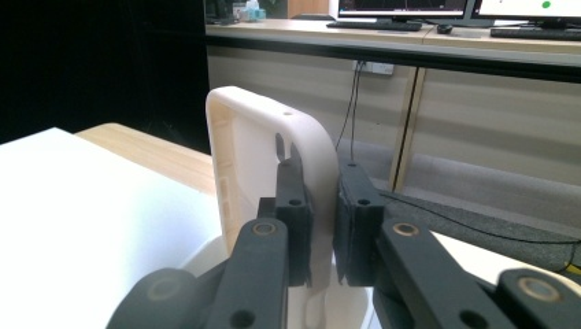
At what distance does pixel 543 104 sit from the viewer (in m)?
1.04

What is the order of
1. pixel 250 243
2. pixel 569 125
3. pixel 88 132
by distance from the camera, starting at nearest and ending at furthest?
pixel 250 243, pixel 88 132, pixel 569 125

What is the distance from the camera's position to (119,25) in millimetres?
1375

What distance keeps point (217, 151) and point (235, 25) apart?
159.4cm

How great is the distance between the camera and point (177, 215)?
338mm

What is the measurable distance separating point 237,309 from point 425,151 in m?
1.42

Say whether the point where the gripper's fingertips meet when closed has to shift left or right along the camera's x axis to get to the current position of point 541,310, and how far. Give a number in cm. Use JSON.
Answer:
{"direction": "right", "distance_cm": 3.3}

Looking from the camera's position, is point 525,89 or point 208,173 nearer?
point 208,173

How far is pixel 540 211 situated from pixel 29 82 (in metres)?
2.19

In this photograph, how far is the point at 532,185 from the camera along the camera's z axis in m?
1.25

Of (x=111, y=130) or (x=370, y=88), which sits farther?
(x=370, y=88)

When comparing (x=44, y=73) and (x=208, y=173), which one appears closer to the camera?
(x=208, y=173)

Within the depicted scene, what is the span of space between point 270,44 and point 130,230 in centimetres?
89.1

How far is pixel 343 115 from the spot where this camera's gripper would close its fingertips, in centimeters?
135.4

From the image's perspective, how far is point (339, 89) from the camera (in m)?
1.37

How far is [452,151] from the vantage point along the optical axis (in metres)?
1.26

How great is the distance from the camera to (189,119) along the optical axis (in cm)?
149.2

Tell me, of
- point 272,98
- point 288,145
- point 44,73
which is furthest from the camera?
point 272,98

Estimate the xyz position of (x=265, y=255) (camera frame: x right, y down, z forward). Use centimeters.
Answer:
(-0.5, 1.9, 6.0)

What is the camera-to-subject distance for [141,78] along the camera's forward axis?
147.2cm

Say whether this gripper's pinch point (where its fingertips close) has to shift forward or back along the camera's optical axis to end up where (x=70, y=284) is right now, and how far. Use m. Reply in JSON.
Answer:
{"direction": "forward", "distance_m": 0.149}

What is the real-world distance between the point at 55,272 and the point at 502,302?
345 mm

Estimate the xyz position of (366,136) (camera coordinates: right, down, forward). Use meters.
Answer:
(0.364, -0.131, 1.419)

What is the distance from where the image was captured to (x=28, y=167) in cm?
43.7

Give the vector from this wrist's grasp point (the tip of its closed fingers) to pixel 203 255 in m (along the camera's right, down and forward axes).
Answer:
(-0.081, 0.070, 0.134)

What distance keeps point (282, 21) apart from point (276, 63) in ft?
1.43

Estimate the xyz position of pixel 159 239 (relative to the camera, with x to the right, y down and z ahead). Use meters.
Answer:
(-0.135, 0.078, 0.307)
